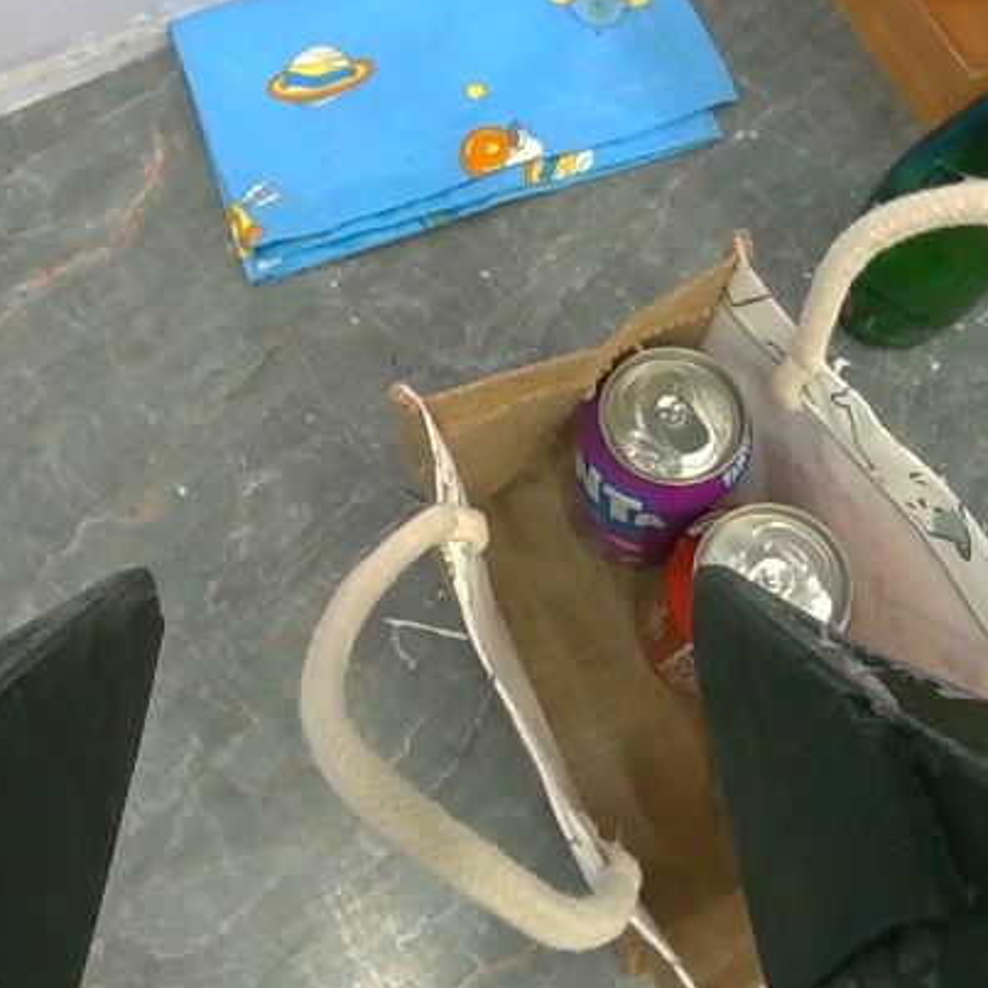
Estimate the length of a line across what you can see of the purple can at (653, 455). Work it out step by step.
Actual span ≈ 5.8 cm
Opposite edges: (594, 398), (709, 508)
Span in the image = √((709 - 594)² + (508 - 398)²) = 159 px
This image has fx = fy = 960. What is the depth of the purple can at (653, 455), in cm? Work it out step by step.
Distance = focal length · actual span / span in the image = 960 · 5.8 / 159 = 35.0 cm
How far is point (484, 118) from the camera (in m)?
0.520
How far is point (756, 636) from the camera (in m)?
0.119
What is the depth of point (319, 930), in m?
0.403
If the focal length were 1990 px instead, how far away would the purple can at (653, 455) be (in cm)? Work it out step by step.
Distance = focal length · actual span / span in the image = 1990 · 5.8 / 159 = 72.6 cm
